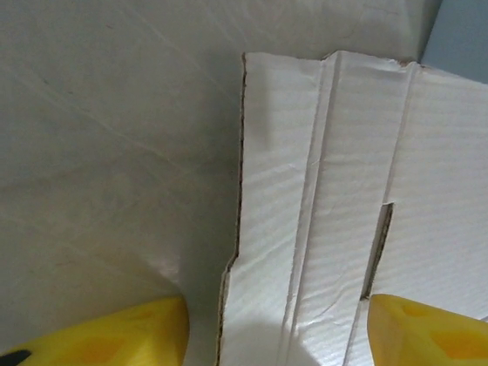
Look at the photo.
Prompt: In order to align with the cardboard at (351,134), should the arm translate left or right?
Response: right

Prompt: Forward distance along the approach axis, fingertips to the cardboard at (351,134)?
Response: 28 millimetres

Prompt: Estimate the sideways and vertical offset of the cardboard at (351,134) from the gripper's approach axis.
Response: 22 millimetres to the right and 42 millimetres up

